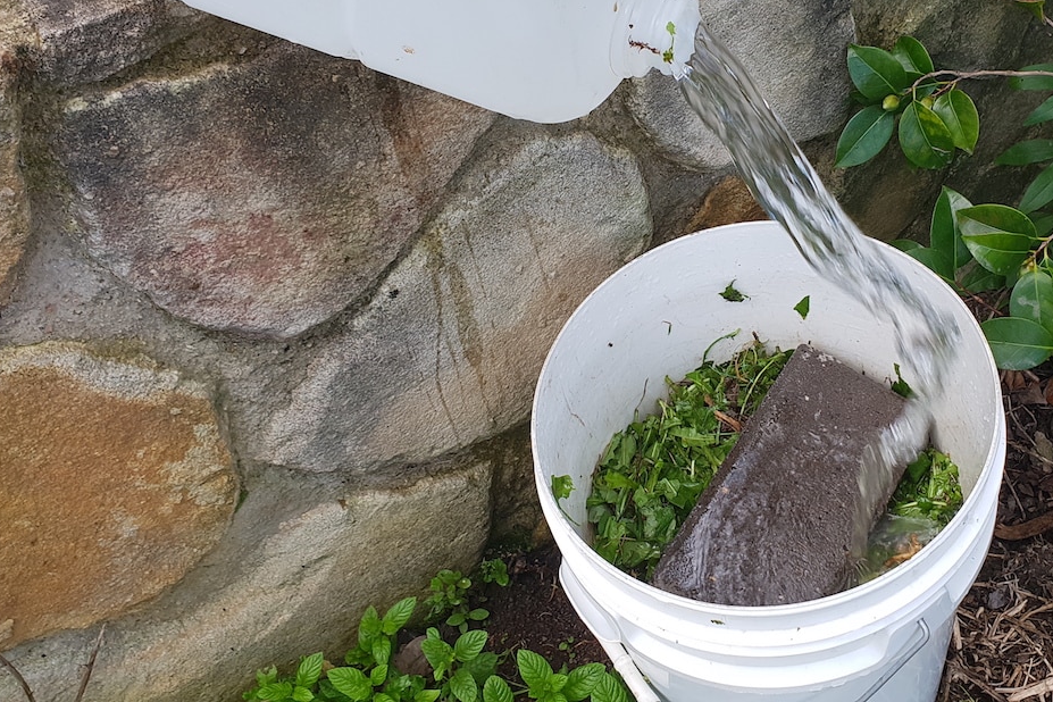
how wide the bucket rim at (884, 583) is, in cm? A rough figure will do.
30 centimeters

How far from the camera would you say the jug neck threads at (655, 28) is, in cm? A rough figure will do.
73 centimeters

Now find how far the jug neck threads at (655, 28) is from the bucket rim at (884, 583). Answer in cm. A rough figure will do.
37 centimeters

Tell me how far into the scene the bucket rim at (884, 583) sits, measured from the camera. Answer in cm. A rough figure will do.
78 centimeters

